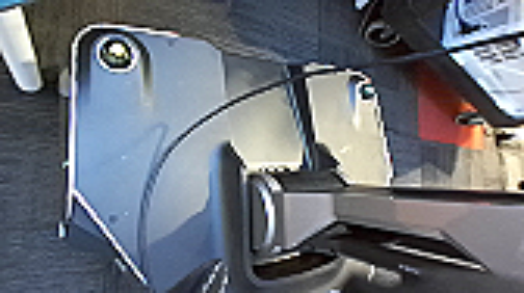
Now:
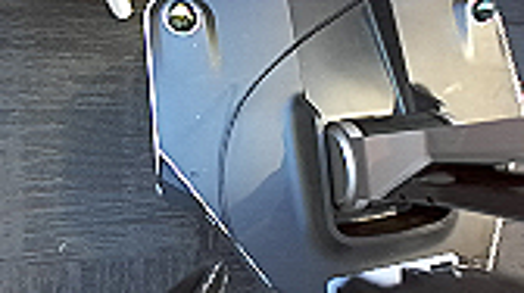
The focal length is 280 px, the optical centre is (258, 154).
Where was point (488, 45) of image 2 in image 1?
[368, 118]
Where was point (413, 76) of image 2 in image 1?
[319, 137]
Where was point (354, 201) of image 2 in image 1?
[270, 248]
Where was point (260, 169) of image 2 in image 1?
[184, 214]
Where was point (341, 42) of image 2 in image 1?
[264, 99]
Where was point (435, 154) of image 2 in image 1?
[339, 214]
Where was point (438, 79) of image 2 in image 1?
[336, 141]
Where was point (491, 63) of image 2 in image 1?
[370, 132]
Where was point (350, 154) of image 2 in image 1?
[272, 208]
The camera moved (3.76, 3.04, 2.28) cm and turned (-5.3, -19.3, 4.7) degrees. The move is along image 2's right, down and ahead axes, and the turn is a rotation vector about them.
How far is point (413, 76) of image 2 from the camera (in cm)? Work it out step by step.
Match in image 1: (319, 137)
Lens distortion: small
Without the rotation = (319, 137) rotated by (5.3, 19.3, -4.7) degrees = (428, 96)
Shift in y = 96 - 76 = 20 px
Pixels from centre = 96 - 154 = -58 px
Depth = (focal length * move down - pixels from centre * move ahead) / shift = (280 * 3.04 - (-58) * 2.28) / 20 = (851.2 - (-132.24)) / 20 = 983.44 / 20 = 49.2 cm
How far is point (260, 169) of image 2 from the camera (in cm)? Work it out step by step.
Match in image 1: (184, 214)
Lens distortion: small
Without the rotation = (184, 214) rotated by (5.3, 19.3, -4.7) degrees = (284, 188)
Shift in x = 284 - 260 = 24 px
Pixels from centre = 284 - 258 = 26 px
Depth = (focal length * move right - pixels from centre * move ahead) / shift = (280 * 3.76 - 26 * 2.28) / 24 = (1052.8 - 59.28) / 24 = 993.52 / 24 = 41.4 cm
